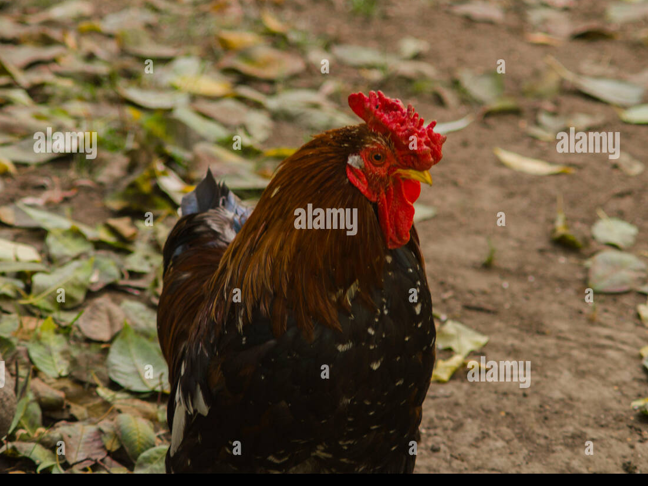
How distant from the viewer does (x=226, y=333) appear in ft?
8.67

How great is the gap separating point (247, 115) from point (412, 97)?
150 cm

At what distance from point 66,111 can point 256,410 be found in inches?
151

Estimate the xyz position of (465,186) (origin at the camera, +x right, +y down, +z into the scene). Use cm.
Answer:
(106, -42, 555)

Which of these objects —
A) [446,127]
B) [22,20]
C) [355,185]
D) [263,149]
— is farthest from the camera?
[22,20]

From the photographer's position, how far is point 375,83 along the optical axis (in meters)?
6.61

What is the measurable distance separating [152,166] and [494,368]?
261cm

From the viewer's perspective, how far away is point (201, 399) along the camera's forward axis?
8.91 feet

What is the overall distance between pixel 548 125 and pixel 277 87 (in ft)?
7.66

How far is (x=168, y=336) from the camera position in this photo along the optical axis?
10.8ft

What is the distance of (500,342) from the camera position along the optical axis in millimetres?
4112

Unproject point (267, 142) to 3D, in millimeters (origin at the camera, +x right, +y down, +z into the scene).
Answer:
(-442, -780, 5756)

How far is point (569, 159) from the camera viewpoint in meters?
5.90

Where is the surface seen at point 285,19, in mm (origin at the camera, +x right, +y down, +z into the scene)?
(-387, -2254, 7436)

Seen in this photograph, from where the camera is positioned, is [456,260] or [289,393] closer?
[289,393]

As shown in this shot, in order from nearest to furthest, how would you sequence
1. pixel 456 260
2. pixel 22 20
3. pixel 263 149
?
1. pixel 456 260
2. pixel 263 149
3. pixel 22 20

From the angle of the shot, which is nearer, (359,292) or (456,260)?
(359,292)

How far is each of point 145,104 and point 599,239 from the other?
348cm

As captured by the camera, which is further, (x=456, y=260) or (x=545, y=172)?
(x=545, y=172)

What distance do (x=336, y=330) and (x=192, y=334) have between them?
0.72 m

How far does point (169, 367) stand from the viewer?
330 cm

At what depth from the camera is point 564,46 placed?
737 cm

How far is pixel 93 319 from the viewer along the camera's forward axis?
4012 millimetres
